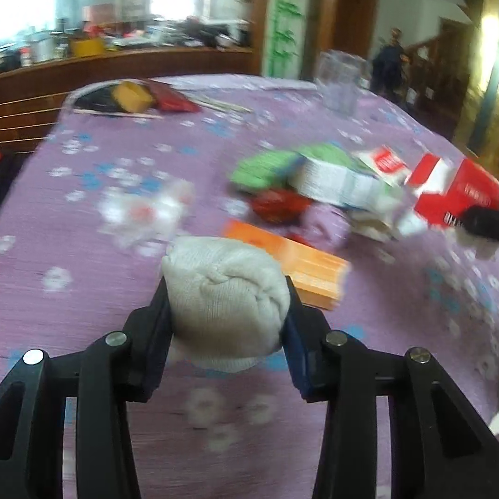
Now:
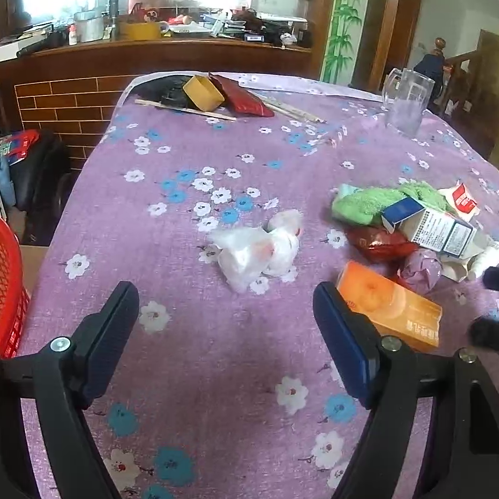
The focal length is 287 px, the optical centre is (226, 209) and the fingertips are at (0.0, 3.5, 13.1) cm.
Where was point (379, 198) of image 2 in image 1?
[270, 161]
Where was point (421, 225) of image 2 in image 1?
[308, 178]
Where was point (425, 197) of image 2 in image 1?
[325, 156]
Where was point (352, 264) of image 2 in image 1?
[236, 223]
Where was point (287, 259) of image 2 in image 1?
[173, 223]
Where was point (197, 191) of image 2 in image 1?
[111, 179]
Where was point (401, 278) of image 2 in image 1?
[298, 236]
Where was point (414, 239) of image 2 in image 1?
[305, 193]
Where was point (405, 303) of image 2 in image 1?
[293, 256]
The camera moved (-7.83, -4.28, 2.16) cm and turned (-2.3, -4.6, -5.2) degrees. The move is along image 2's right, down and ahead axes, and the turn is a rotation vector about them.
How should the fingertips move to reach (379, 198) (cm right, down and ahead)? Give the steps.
Same point in image 1: (270, 161)
Lens distortion: too large to triangulate
Depth by eye ≈ 25.2 cm
Right of the camera ≈ 15.0 cm
Down from the camera ≈ -1.1 cm
Offset = (right, down, depth) - fingertips = (15.0, -1.1, 25.2) - (0.0, 3.5, 13.1) = (15.0, -4.6, 12.1) cm
Between the fingers? no
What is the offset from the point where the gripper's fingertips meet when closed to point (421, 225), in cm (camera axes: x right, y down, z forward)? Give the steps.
Same point in image 1: (308, 178)
Lens distortion: too large to triangulate
Depth by eye ≈ 20.8 cm
Right of the camera ≈ 17.0 cm
Down from the camera ≈ 1.4 cm
Offset = (right, down, depth) - fingertips = (17.0, 1.4, 20.8) - (0.0, 3.5, 13.1) = (17.0, -2.1, 7.7) cm
Between the fingers? no
